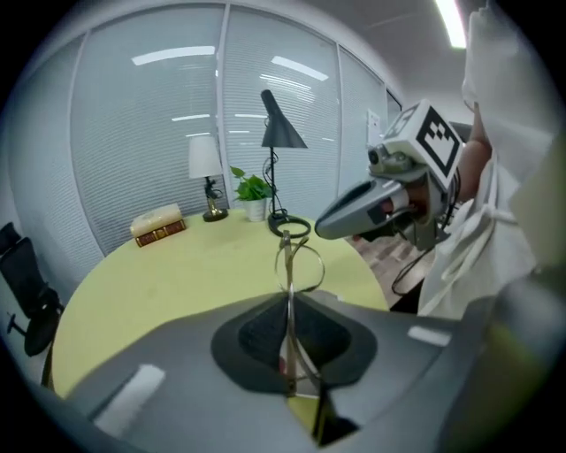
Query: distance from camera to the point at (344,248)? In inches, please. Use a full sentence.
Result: The point at (344,248) has a depth from the camera of 15.0 in.
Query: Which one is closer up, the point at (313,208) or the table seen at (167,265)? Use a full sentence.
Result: In the comparison between the point at (313,208) and the table seen at (167,265), the closer to the camera is the table seen at (167,265).
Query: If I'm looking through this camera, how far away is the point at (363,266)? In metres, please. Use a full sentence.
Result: Measured from the camera, the point at (363,266) is 0.302 m away.
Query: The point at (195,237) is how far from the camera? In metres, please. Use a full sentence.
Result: The point at (195,237) appears at a camera distance of 0.451 m.
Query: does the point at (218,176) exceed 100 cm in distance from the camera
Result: No.
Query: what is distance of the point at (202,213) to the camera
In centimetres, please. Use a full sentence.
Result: The camera is separated from the point at (202,213) by 70.1 cm.
